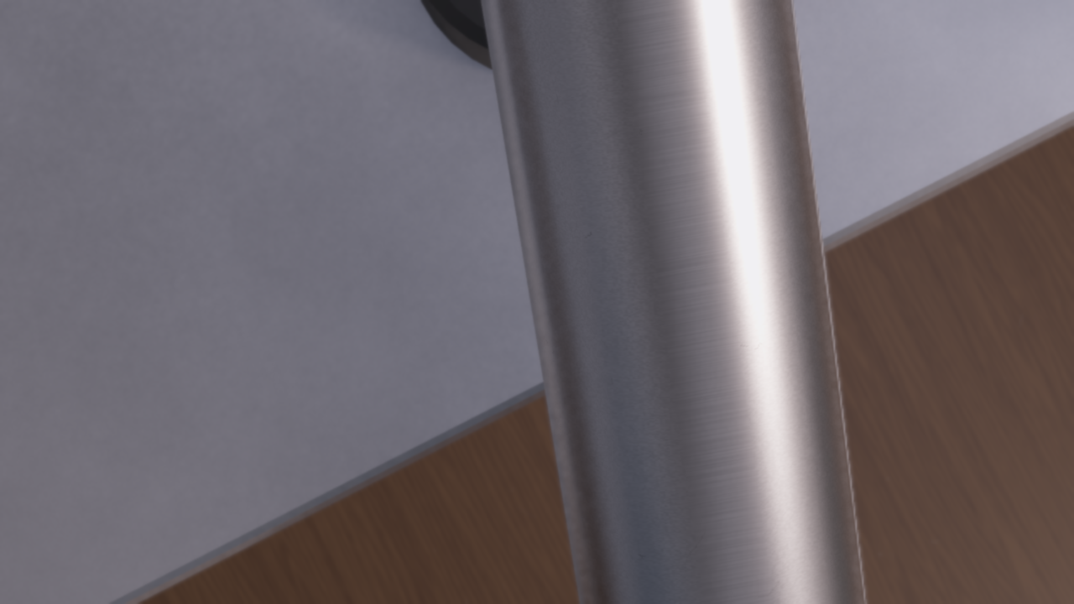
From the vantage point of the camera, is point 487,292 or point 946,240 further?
point 946,240

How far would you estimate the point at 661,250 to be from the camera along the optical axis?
0.396 meters

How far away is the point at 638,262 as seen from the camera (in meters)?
0.397

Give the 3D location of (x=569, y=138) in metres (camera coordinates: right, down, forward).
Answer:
(0.005, -0.026, 0.394)

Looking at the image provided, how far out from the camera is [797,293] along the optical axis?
1.336 ft

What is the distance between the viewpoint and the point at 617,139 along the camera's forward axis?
1.282ft

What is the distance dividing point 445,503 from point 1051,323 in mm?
422

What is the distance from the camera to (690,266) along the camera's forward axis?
1.302 feet

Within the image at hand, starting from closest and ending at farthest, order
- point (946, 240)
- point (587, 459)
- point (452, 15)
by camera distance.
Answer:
point (587, 459), point (452, 15), point (946, 240)

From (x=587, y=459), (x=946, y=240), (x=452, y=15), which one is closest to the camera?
(x=587, y=459)

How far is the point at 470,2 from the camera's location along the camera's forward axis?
69.0 cm

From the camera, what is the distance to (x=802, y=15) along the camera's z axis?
2.380 feet

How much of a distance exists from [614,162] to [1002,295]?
4.208 feet

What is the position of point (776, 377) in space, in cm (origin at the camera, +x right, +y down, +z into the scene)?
(4.0, 1.3, 40.7)

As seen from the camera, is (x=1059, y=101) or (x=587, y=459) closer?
(x=587, y=459)

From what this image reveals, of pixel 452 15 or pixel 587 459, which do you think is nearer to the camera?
pixel 587 459

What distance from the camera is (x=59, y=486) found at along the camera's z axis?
0.710 m

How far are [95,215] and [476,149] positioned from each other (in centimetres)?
11.4

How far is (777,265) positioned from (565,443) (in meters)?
0.051

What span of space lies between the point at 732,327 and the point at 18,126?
0.375m

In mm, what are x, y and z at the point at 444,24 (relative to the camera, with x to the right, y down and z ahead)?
(-27, -80, 704)

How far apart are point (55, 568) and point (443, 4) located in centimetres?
19.7

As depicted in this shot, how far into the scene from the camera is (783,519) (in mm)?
415
